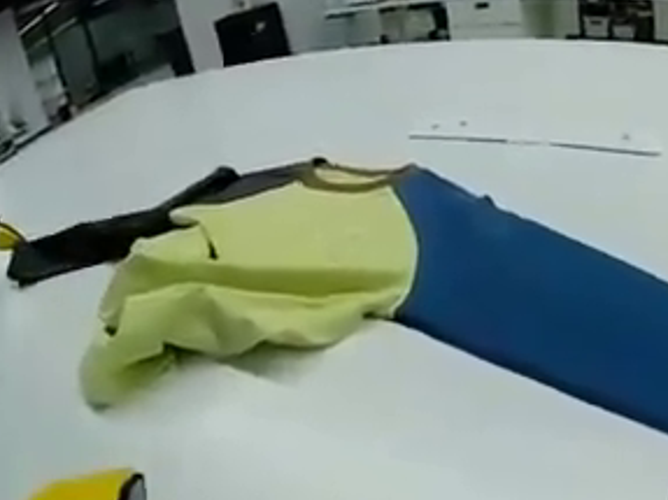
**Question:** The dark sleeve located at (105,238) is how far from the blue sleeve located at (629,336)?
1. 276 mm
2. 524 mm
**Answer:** 2.

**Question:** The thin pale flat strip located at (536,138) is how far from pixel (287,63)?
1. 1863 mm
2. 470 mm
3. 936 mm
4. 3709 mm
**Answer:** 3.

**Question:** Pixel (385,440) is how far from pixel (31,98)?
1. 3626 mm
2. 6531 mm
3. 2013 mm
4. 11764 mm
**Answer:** 2.

